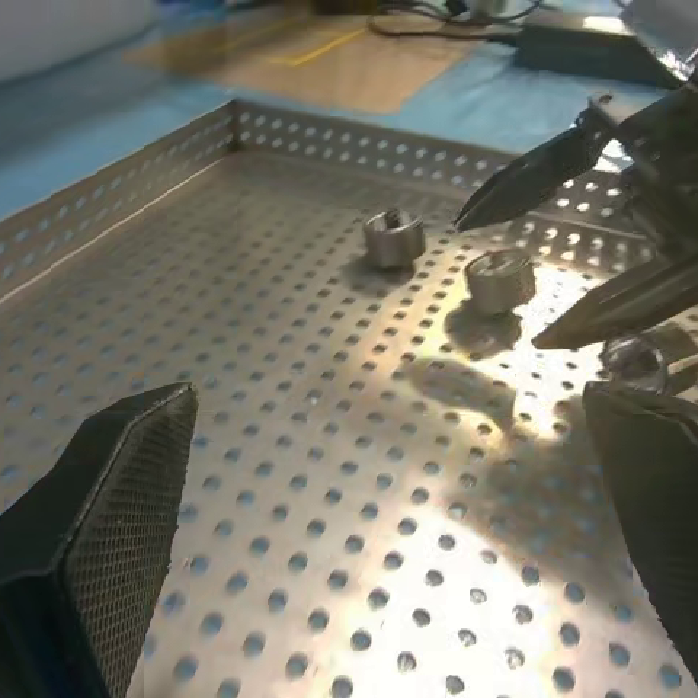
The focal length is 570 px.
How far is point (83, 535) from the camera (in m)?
0.061
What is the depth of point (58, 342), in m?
0.261
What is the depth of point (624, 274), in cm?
23.0
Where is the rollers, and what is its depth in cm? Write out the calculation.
Location: (499, 277)
Endpoints: (468, 287), (532, 277)
Apparent span = √((532 - 468)² + (287 - 277)²) = 65 px
True span ≈ 3.3 cm
Distance = focal length · true span / apparent span = 570 · 3.3 / 65 = 28.9 cm
